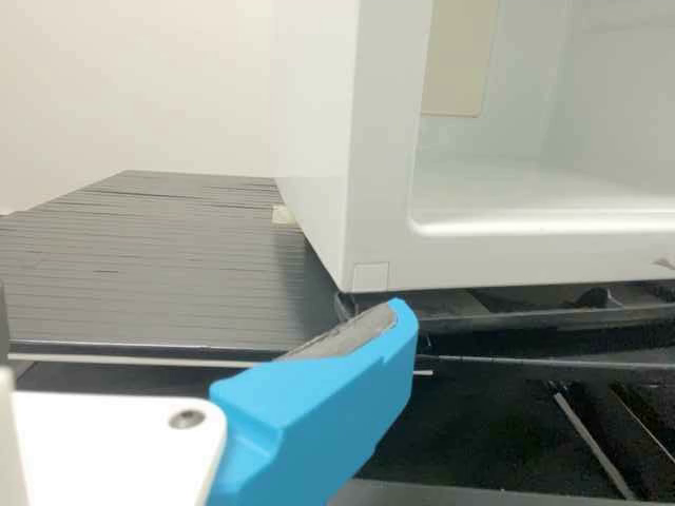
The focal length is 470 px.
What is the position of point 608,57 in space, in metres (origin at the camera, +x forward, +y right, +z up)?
(0.474, 0.269, 0.194)

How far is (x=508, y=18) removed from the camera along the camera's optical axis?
20.29 inches

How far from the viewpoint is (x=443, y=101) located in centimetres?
52.6

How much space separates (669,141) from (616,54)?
11.6 cm

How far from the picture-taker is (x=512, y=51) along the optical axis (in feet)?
1.730

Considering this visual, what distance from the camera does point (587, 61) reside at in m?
0.500

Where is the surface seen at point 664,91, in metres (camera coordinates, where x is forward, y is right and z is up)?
(0.406, 0.280, 0.138)

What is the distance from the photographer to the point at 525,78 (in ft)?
1.767

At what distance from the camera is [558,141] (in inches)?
21.35

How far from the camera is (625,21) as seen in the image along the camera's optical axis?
0.450 meters

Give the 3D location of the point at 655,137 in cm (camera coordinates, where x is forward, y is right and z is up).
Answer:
(41.6, 27.7, 10.0)

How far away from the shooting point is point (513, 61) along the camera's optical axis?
531mm

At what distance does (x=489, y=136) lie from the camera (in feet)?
1.827

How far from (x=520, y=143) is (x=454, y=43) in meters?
0.143
